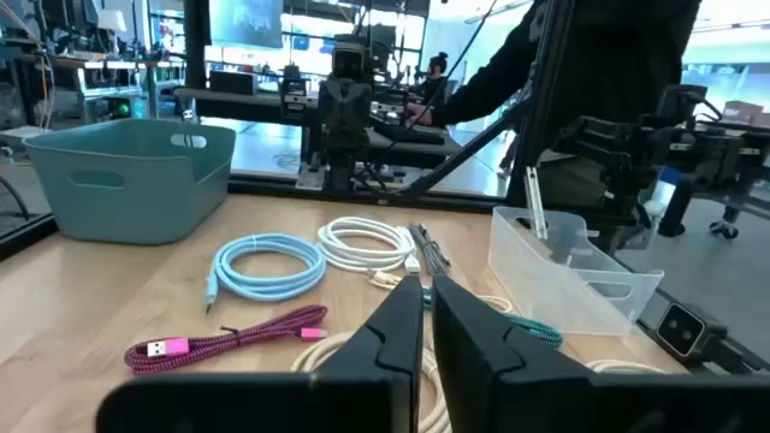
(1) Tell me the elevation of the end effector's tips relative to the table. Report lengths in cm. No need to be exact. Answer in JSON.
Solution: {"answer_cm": 18}
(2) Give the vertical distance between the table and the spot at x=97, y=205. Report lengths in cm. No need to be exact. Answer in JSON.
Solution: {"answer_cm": 5}
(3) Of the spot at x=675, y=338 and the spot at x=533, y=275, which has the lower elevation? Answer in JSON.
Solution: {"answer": "spot at x=675, y=338"}
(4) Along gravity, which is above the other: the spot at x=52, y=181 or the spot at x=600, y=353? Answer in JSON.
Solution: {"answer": "spot at x=52, y=181"}
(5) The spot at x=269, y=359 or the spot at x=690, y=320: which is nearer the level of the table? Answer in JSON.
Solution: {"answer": "spot at x=269, y=359"}
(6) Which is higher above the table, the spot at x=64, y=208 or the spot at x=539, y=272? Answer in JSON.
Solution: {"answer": "spot at x=539, y=272"}
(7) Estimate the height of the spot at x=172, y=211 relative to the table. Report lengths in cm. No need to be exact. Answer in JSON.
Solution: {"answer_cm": 4}
